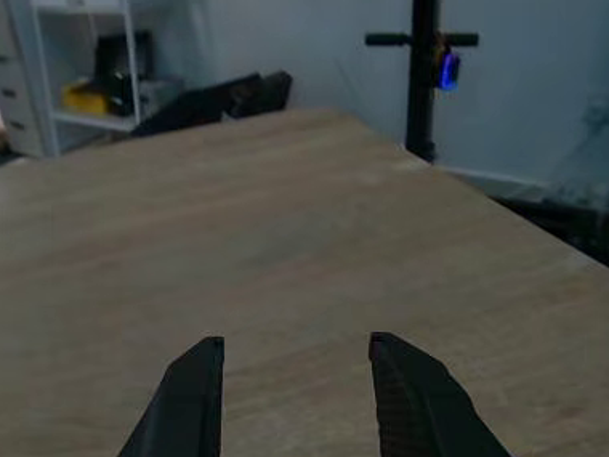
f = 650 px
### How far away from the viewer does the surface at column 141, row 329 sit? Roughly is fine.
36 cm

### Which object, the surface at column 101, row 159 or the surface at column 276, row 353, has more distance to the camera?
The surface at column 101, row 159

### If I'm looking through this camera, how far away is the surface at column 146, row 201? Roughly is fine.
52 cm

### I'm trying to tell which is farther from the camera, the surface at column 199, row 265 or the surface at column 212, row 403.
The surface at column 199, row 265

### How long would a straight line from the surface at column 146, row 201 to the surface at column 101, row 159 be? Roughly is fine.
12 cm

